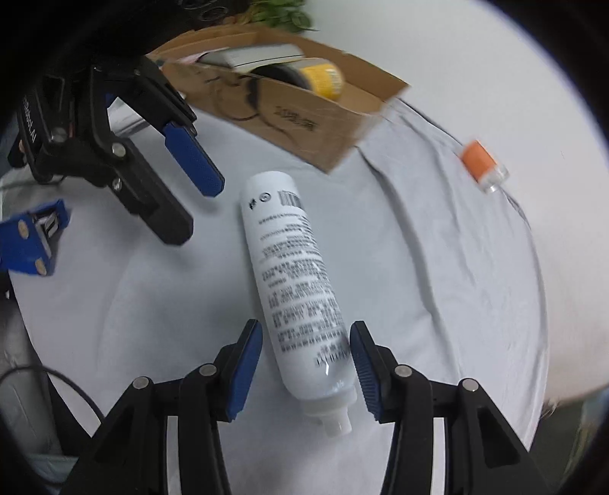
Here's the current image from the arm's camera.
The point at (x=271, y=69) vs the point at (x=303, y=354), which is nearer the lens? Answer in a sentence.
Of the point at (x=271, y=69) and the point at (x=303, y=354), nearest the camera position is the point at (x=303, y=354).
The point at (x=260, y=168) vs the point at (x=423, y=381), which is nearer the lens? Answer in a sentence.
Of the point at (x=260, y=168) and the point at (x=423, y=381), nearest the camera position is the point at (x=423, y=381).
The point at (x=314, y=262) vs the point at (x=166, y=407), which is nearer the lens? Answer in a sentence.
Of the point at (x=314, y=262) and the point at (x=166, y=407), nearest the camera position is the point at (x=166, y=407).
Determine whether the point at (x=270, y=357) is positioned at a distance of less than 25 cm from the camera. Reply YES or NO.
YES
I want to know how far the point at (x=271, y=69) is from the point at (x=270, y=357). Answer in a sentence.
The point at (x=271, y=69) and the point at (x=270, y=357) sit about 25.5 cm from each other.
